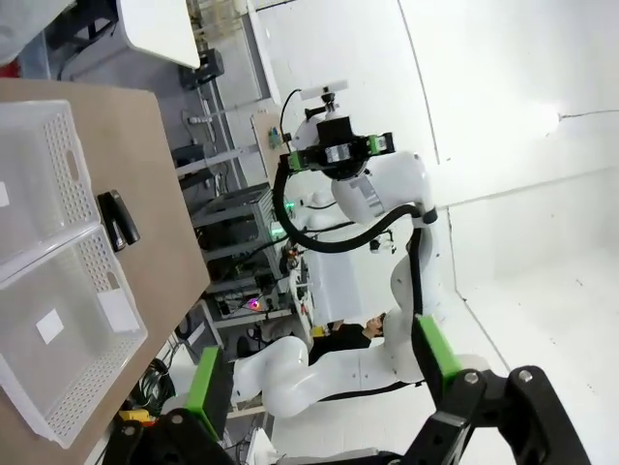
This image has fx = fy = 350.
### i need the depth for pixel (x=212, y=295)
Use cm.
297.6 centimeters

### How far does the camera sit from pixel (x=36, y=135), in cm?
43.3 centimeters

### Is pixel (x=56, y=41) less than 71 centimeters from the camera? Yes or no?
no

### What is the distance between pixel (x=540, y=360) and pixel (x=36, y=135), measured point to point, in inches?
152.7 inches

